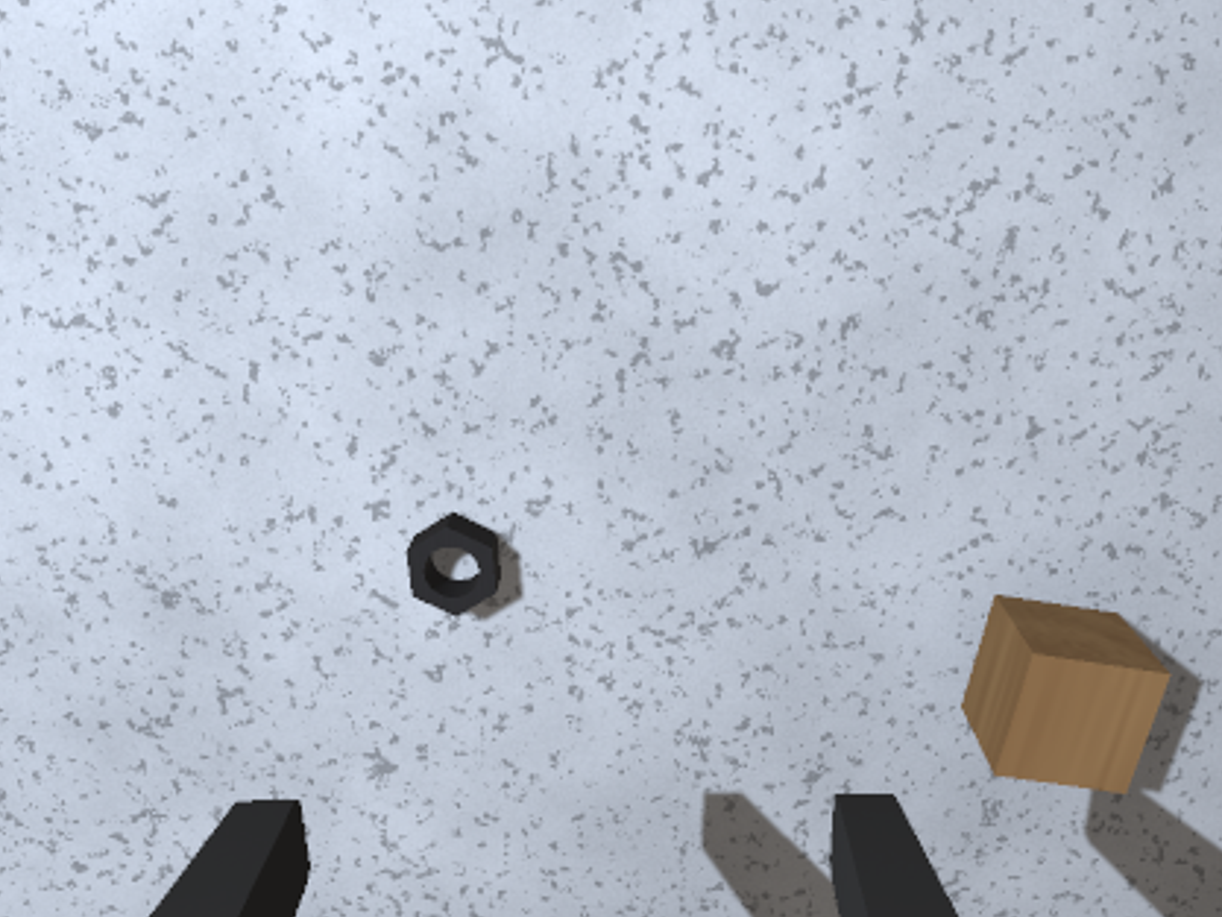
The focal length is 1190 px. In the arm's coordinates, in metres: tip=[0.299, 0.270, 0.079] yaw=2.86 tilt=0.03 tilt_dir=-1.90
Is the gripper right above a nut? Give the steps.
Nut: pixel (441, 584)
Spot straight below the gripper: (602, 520)
Error right in the picture ≈ -0.031 m
Error up in the picture ≈ -0.011 m
Picture right, in the arm's axes = (cos(yaw), sin(yaw)) = (cos(2.86), sin(2.86)) = (-0.961, 0.278)
Picture up, in the arm's axes = (-sin(yaw), cos(yaw)) = (-0.278, -0.961)
Move = error right × picture right + error up × picture up = -0.031 × (-0.961, 0.278) + (-0.011) × (-0.278, -0.961) = (0.033, 0.002) m
New position = tip + move = (0.299, 0.270) + (0.033, 0.002) = (0.332, 0.272) m
Distance to move = √(0.033² + 0.002²) = 0.033 m
Lined up (within 0.02 m)? 0.033 ≥ 0.02, so no
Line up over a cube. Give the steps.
Cube: pixel (1062, 695)
Spot straight below the gripper: (602, 520)
Error right in the picture ≈ 0.084 m
Error up in the picture ≈ -0.026 m
Picture right, in the arm's axes = (cos(yaw), sin(yaw)) = (cos(2.86), sin(2.86)) = (-0.961, 0.278)
Picture up, in the arm's axes = (-sin(yaw), cos(yaw)) = (-0.278, -0.961)
Move = error right × picture right + error up × picture up = 0.084 × (-0.961, 0.278) + (-0.026) × (-0.278, -0.961) = (-0.073, 0.048) m
New position = tip + move = (0.299, 0.270) + (-0.073, 0.048) = (0.226, 0.318) m
Distance to move = √((-0.073)² + 0.048²) = 0.087 m
Lined up before moving (within 0.02 m)? 0.087 ≥ 0.02, so no
